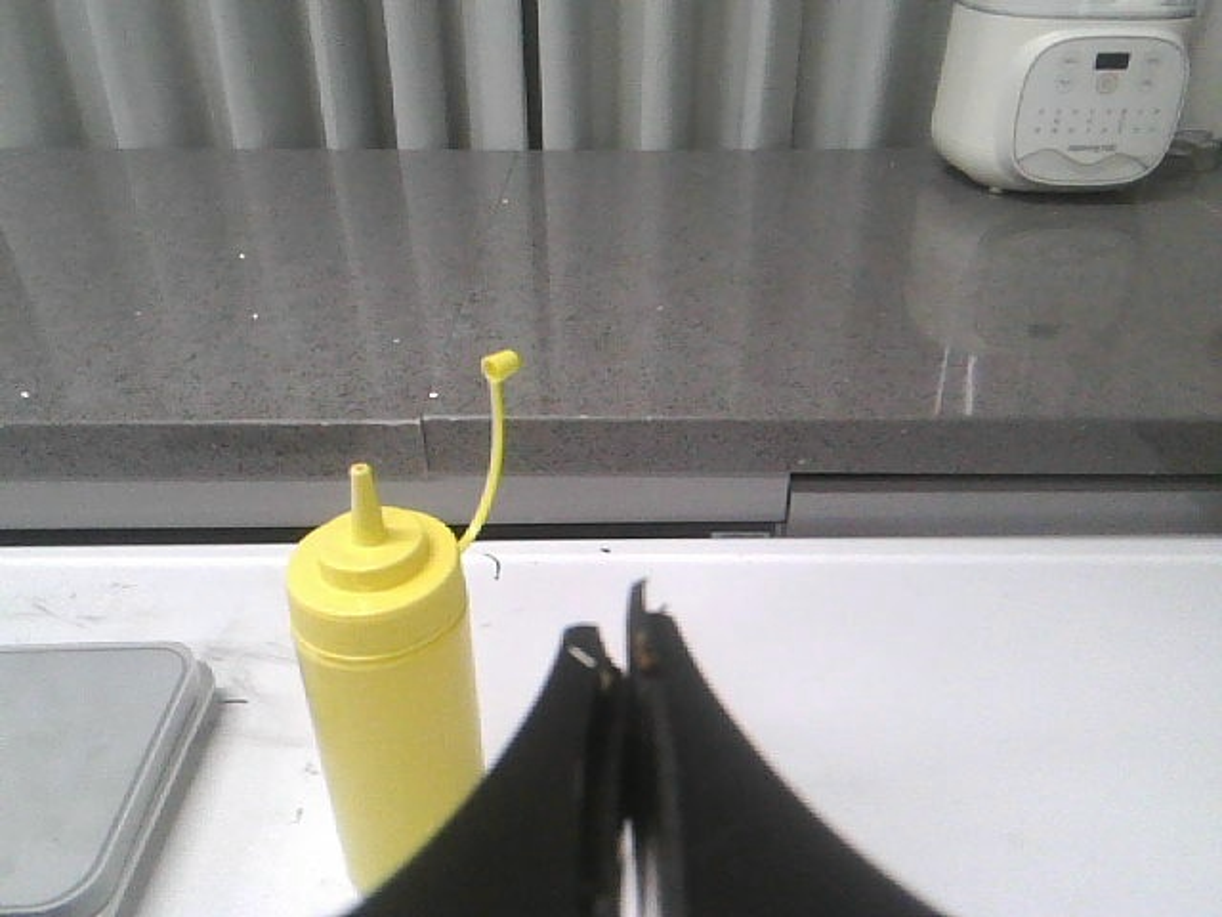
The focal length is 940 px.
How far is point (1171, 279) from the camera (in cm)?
75.2
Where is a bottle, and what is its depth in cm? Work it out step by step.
Pixel: (375, 574)
Opposite edges: (290, 608), (469, 624)
Apparent size = sqrt((469 - 290)^2 + (624 - 608)^2) = 180 px
Real size ≈ 6.2 cm
Depth = focal length * real size / apparent size = 940 * 6.2 / 180 = 32.4 cm
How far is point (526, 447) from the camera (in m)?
0.570
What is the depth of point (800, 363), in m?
0.625
